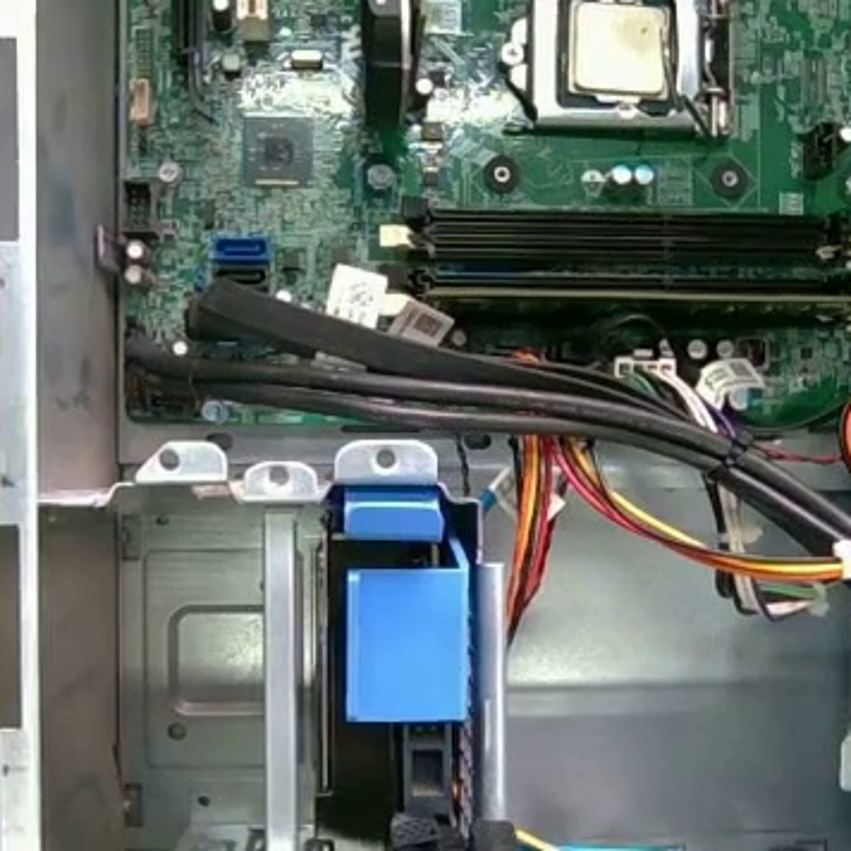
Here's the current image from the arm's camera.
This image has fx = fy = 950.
Operator: Confirm or deny: the square silver chip at column 620, row 41 is wider than 50 millimetres. True or false?
Robot: false
Operator: In the actual world, the square silver chip at column 620, row 41 is how far from the motherboard at column 582, row 120? A rough figure will do. Spell it out.
Robot: twenty-eight millimetres
Operator: Give me the depth of the square silver chip at column 620, row 41. A rough figure will do. Spell it out.
Robot: two hundred ninety-nine millimetres
